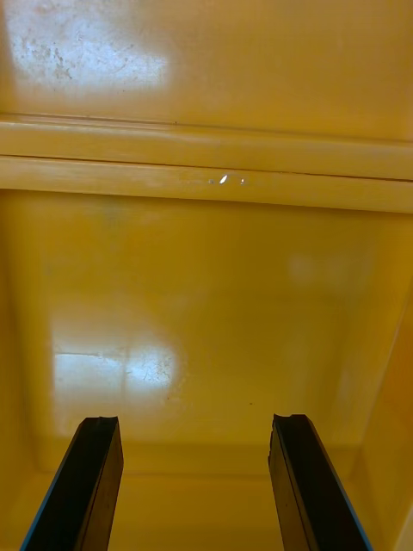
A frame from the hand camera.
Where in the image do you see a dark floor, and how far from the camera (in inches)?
no dark floor in view
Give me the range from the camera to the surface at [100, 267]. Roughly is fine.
approximately 10in
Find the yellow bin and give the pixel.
[207, 302]
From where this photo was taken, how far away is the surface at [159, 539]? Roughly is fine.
approximately 11in
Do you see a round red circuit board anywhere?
no
